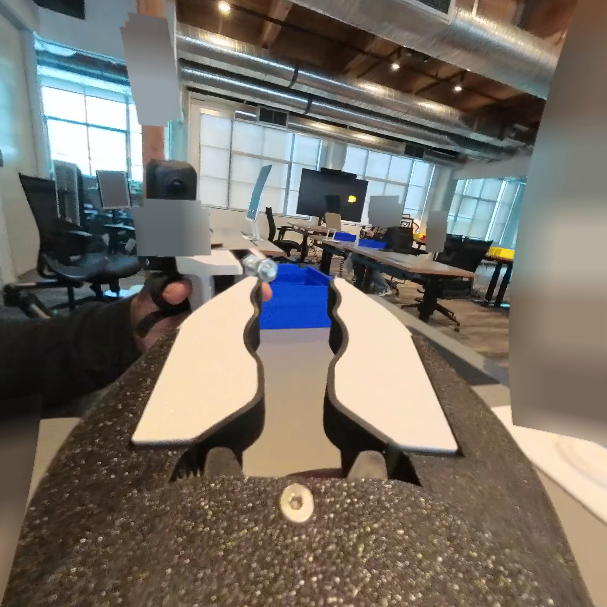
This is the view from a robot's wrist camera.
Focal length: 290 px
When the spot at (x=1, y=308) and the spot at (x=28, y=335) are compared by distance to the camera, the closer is the spot at (x=28, y=335).
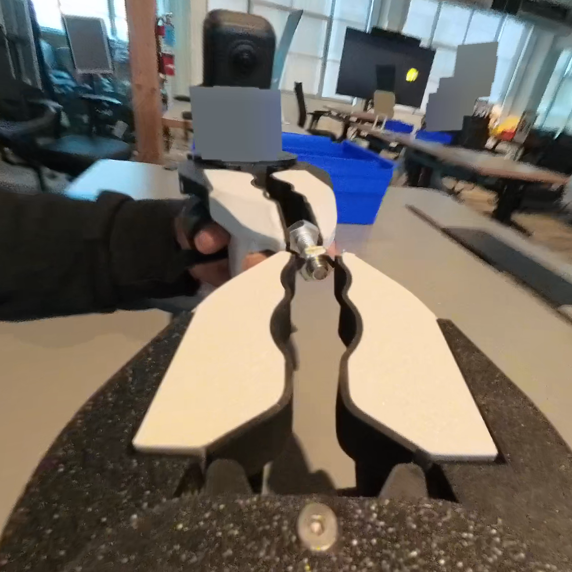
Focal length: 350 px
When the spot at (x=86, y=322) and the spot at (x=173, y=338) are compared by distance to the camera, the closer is the spot at (x=173, y=338).
